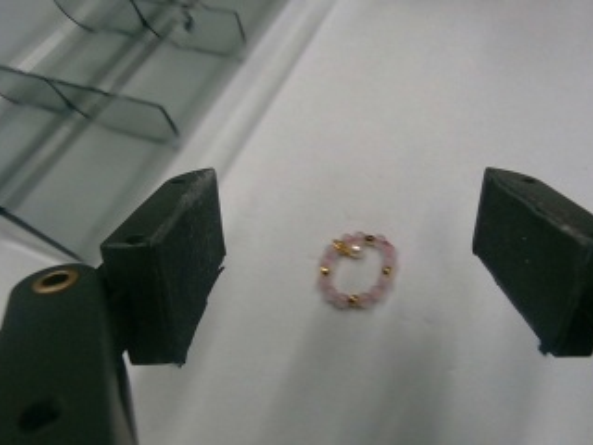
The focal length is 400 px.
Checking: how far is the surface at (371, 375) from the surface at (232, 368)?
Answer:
Approximately 44 millimetres.
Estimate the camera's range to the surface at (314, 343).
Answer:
Looks like 129 millimetres.
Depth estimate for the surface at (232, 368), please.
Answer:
It's 130 millimetres away.
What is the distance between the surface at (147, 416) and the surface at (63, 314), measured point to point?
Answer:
My estimate is 79 millimetres.
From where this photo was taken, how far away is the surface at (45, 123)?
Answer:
The surface at (45, 123) sits about 197 millimetres away.
